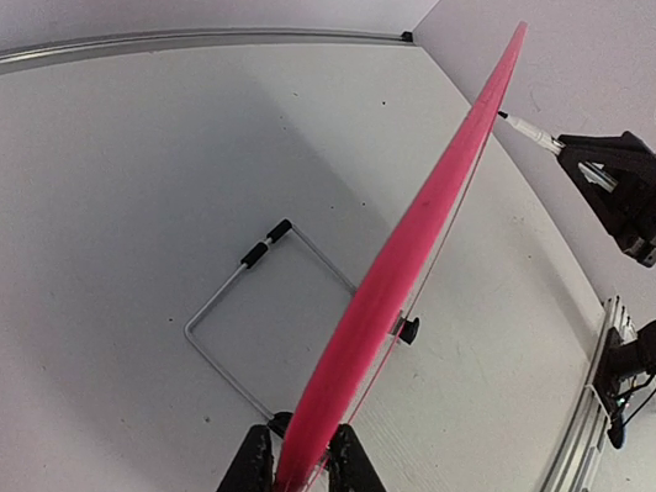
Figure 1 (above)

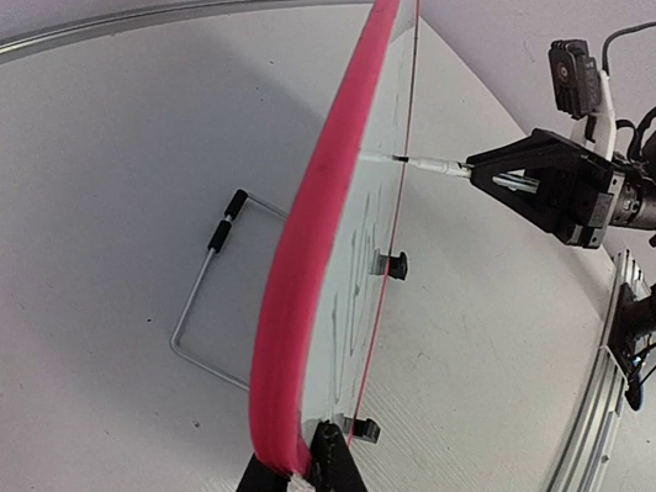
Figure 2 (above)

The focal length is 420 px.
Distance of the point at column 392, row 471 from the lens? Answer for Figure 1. 35 cm
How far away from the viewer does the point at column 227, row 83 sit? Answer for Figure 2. 42 cm
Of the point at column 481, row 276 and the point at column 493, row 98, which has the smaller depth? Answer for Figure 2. the point at column 481, row 276
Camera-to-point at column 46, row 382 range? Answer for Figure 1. 23 cm
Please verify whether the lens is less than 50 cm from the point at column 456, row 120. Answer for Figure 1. nope
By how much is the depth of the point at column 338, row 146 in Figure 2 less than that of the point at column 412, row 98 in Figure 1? 64 cm
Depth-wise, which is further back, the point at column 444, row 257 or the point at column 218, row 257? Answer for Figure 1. the point at column 444, row 257
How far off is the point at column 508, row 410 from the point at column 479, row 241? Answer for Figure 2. 21 cm
